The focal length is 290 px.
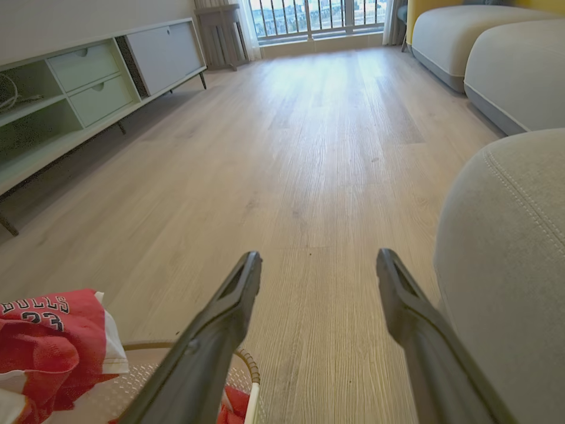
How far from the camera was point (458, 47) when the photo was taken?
140.4cm

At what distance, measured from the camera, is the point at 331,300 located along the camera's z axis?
634 millimetres

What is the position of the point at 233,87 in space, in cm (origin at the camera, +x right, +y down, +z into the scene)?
(-40.2, -104.6, 252.4)

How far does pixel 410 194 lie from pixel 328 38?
3081mm

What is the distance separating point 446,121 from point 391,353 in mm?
1160

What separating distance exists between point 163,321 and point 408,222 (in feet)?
2.171

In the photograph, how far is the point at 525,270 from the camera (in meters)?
0.238

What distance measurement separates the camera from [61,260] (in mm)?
964

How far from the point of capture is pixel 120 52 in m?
1.610

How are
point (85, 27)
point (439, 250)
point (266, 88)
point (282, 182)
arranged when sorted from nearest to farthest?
point (439, 250) < point (282, 182) < point (85, 27) < point (266, 88)

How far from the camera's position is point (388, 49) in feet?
9.455

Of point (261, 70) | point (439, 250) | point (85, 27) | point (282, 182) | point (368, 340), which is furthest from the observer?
point (261, 70)

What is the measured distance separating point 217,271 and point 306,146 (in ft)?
2.448

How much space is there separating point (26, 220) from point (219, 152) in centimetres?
79.1

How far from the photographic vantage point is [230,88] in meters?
2.500

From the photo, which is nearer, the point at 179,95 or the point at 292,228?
the point at 292,228

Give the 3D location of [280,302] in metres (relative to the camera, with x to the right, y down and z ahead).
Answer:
(-0.003, 0.203, 0.662)

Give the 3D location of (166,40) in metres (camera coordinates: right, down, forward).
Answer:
(-0.752, -1.113, 1.980)

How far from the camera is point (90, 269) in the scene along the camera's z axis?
2.948 feet

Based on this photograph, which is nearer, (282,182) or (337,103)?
(282,182)

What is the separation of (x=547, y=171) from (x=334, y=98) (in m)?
1.699

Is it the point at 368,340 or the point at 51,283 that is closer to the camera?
the point at 368,340

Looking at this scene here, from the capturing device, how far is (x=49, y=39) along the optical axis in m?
1.629
